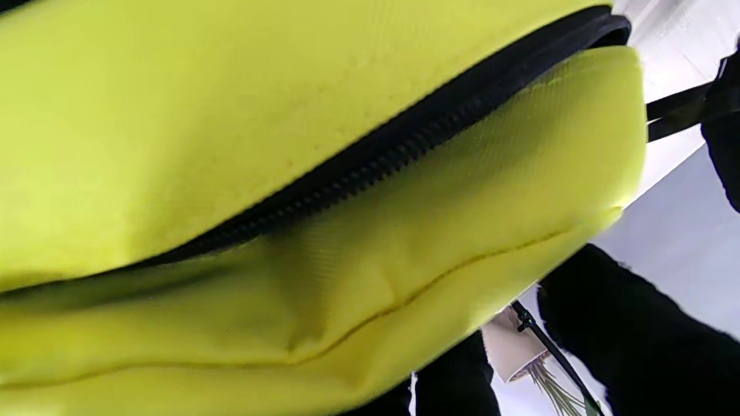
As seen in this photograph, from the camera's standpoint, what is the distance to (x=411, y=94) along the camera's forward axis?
6.4 cm

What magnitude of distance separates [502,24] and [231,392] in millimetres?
75

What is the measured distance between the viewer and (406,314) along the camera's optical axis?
70 millimetres

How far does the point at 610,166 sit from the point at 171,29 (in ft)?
0.258

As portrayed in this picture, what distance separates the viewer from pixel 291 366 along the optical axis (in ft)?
0.216

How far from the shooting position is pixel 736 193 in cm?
14.5

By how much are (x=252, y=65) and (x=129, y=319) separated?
0.042 meters

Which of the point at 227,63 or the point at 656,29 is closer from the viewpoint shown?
the point at 227,63

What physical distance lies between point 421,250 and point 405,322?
0.044 ft

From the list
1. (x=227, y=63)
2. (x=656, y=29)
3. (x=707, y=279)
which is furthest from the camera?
(x=707, y=279)

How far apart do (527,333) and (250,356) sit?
3.134 ft

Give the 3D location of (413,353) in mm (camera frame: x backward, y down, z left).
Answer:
(-68, 25, -7)

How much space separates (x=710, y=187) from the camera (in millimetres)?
773

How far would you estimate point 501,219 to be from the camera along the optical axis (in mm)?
74

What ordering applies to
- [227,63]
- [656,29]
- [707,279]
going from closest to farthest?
1. [227,63]
2. [656,29]
3. [707,279]

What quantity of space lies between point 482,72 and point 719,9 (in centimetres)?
30.0

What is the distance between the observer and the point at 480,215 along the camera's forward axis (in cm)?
7.4

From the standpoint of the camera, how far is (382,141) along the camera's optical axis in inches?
2.53

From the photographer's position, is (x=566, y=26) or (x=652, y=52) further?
(x=652, y=52)

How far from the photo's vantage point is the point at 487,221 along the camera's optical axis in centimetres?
7.4

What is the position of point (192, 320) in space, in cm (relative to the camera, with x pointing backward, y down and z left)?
(-6.4, 1.8, 2.8)

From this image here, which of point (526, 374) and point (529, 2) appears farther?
point (526, 374)

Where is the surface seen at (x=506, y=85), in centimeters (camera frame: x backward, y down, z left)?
(-6.8, -2.1, -2.3)
